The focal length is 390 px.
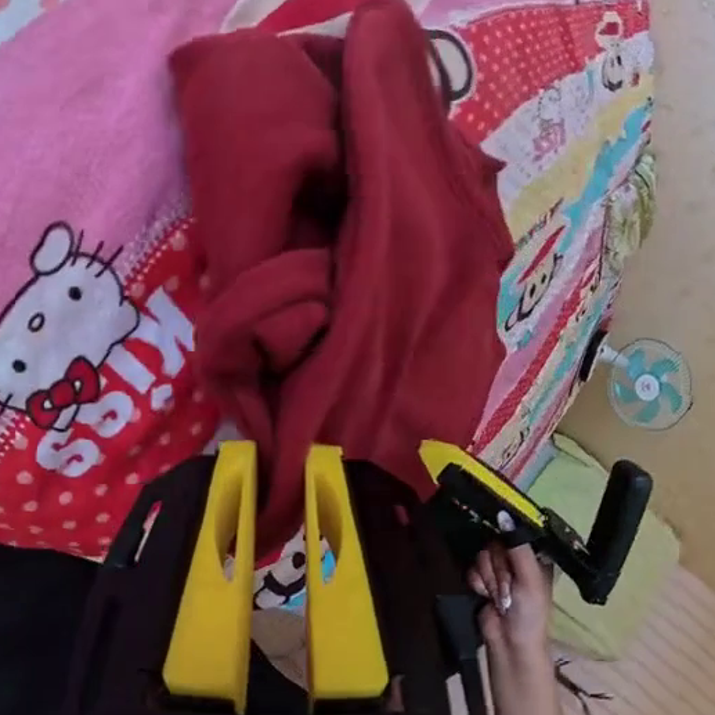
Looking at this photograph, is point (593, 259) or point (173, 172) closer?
point (173, 172)

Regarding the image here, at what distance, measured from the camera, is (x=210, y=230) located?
0.169 meters

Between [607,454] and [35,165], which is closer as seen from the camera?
[35,165]

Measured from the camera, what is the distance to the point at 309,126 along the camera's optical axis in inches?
6.57

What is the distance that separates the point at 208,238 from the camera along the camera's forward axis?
171 mm

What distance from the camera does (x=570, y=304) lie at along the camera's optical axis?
937 millimetres

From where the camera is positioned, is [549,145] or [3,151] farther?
[549,145]

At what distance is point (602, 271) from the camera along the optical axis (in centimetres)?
109.3

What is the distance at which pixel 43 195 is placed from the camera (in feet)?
0.387

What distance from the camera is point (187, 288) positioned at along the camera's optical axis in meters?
0.187

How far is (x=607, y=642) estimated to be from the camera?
1674 millimetres

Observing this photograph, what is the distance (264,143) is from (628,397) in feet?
5.609

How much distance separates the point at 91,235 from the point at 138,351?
0.062m

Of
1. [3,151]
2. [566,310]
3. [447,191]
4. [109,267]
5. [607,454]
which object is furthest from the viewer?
[607,454]

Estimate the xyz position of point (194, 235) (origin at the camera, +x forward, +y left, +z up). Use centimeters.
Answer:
(18.2, 7.7, 6.4)

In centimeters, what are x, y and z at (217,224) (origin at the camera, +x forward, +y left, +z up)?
(16.8, 6.0, 6.2)

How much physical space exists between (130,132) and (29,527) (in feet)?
0.684

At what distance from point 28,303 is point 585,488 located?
2.716 m

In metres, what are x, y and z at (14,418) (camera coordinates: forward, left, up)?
(0.131, 0.154, -0.019)

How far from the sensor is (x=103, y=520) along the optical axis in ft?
0.601

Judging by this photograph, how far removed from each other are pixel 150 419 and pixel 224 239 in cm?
10.2

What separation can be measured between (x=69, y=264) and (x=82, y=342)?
37 millimetres

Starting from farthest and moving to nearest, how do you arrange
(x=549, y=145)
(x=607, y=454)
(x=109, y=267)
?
(x=607, y=454) → (x=549, y=145) → (x=109, y=267)
